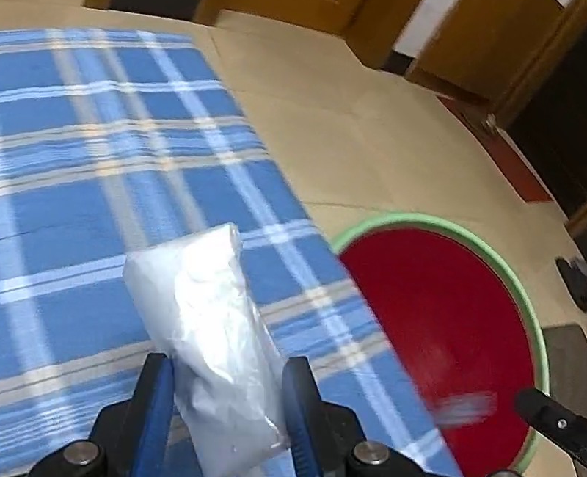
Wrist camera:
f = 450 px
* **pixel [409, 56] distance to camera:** 215.4cm
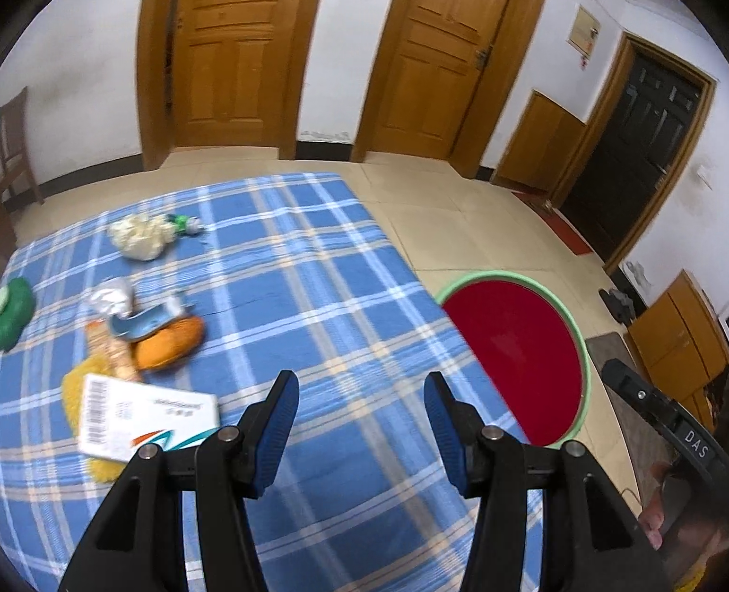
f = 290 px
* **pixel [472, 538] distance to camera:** 13.6cm
